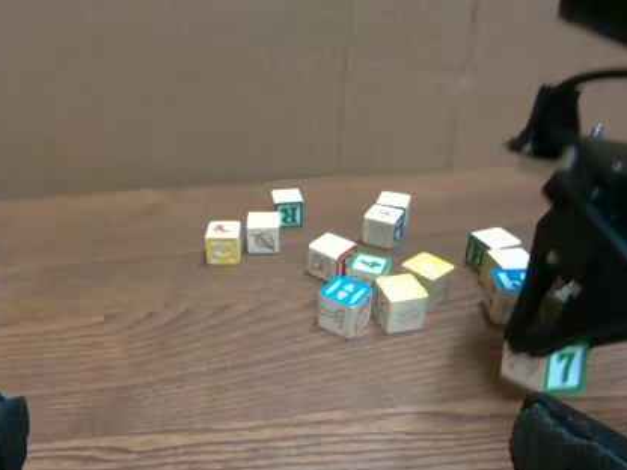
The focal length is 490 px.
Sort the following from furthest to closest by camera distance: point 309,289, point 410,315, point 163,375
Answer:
point 309,289 → point 410,315 → point 163,375

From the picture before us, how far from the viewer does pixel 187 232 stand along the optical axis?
0.504 meters

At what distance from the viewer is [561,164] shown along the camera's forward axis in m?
0.285

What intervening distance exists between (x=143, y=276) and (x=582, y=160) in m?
0.340

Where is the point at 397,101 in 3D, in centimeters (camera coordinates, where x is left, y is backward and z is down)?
(-9.9, -61.7, -16.2)

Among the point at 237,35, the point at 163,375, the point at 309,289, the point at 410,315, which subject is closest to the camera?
the point at 163,375

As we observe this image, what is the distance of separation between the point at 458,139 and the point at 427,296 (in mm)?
349

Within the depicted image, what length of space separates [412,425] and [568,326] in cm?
10.6

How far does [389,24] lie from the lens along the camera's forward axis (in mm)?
573

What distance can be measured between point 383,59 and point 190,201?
28.0cm

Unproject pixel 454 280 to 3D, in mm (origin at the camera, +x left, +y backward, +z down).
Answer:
(-119, -438, 40)

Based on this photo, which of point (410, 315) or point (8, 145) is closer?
point (410, 315)

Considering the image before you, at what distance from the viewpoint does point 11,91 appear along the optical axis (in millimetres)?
543

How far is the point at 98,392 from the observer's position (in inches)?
12.09

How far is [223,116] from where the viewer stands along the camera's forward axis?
0.592 m

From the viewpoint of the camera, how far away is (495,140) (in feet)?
2.183

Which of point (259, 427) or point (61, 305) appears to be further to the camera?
point (61, 305)

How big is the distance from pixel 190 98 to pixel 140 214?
0.153m

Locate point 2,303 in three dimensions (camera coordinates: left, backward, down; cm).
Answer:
(26.5, -38.5, 5.8)

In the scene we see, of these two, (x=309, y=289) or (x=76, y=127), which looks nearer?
(x=309, y=289)

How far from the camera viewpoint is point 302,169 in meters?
0.639

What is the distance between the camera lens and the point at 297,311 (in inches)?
15.49

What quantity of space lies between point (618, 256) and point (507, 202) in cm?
37.5
